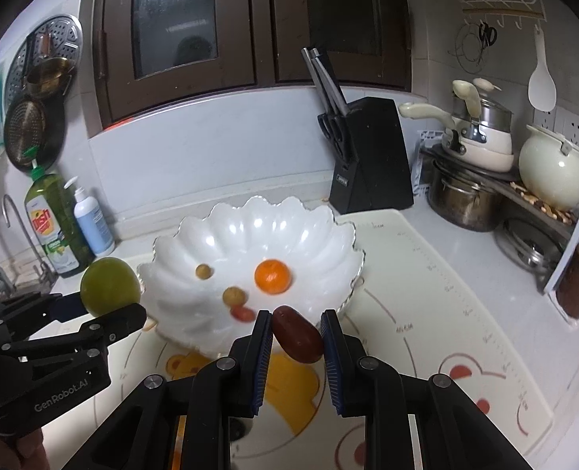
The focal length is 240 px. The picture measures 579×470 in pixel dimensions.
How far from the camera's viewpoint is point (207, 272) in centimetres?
33.5

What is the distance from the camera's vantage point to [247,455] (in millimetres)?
148

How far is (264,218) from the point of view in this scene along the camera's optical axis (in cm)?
39.5

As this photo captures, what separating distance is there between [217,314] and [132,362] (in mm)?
135

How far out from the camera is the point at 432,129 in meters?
0.46

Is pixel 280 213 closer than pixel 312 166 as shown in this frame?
Yes

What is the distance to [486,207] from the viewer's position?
1.208 feet

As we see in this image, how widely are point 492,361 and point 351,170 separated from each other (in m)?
0.38

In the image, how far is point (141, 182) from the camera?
441 millimetres

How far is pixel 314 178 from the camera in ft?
1.74

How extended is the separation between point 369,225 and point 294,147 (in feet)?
0.72

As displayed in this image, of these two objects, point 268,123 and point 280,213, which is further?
point 268,123

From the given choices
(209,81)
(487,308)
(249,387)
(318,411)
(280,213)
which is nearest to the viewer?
(249,387)

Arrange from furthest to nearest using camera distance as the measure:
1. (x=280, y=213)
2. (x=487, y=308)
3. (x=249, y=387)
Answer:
(x=280, y=213) > (x=487, y=308) > (x=249, y=387)

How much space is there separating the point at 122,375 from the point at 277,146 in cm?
47.6

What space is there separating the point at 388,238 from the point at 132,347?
0.43 m

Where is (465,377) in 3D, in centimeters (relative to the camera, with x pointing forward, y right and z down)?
(18.1, 19.4, 15.2)

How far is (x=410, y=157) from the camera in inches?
19.24

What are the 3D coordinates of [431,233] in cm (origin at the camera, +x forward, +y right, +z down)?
(41.4, 27.2, -0.8)

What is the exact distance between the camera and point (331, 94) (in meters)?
0.34

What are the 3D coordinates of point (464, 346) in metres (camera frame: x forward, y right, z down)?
(0.214, 0.209, 0.129)

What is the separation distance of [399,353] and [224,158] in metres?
0.45
